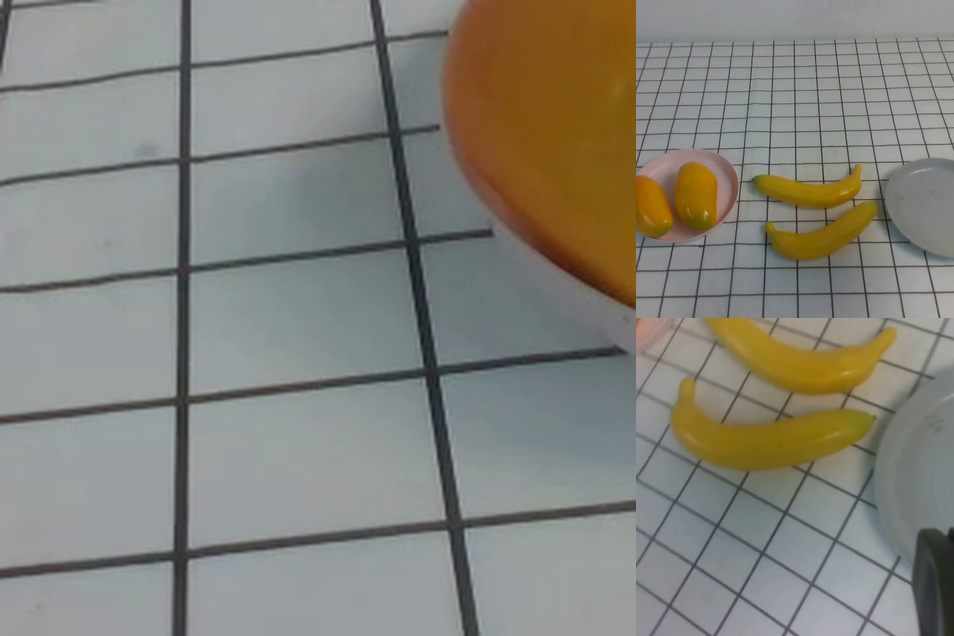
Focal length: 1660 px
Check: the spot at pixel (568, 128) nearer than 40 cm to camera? Yes.
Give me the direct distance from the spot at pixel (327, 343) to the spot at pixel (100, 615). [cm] Approximately 7.7 cm.
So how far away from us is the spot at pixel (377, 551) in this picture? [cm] Approximately 29.5 cm.
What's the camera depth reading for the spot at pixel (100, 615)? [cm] Approximately 29.1 cm.
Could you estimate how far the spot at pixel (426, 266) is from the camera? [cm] Approximately 35.2 cm.
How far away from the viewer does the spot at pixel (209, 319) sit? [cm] Approximately 34.9 cm.
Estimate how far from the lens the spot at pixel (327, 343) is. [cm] Approximately 33.8 cm.
